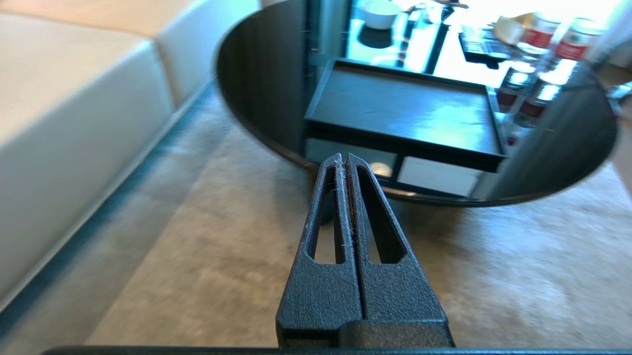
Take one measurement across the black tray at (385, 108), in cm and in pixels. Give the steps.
True size ≈ 36.5 cm
Opposite edges: (314, 95), (500, 131)
Size in pixels = √((500 − 314)² + (131 − 95)²) = 189 px
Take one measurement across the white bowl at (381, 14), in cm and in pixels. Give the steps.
True size ≈ 9.4 cm
Opposite edges: (363, 14), (397, 14)
Size in pixels = 397 − 363 = 34 px
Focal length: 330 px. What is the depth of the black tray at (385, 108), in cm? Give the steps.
Depth = focal length × true size ÷ size in pixels = 330 × 36.5 ÷ 189 = 63.7 cm
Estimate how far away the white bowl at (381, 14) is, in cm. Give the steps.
Depth = focal length × true size ÷ size in pixels = 330 × 9.4 ÷ 34 = 91.2 cm
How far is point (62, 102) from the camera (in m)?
0.674
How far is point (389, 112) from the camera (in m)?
0.642
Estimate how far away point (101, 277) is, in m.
0.856
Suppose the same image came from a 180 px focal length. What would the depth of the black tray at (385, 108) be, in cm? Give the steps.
Depth = focal length × true size ÷ size in pixels = 180 × 36.5 ÷ 189 = 34.8 cm
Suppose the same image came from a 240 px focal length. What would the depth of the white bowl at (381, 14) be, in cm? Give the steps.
Depth = focal length × true size ÷ size in pixels = 240 × 9.4 ÷ 34 = 66.4 cm
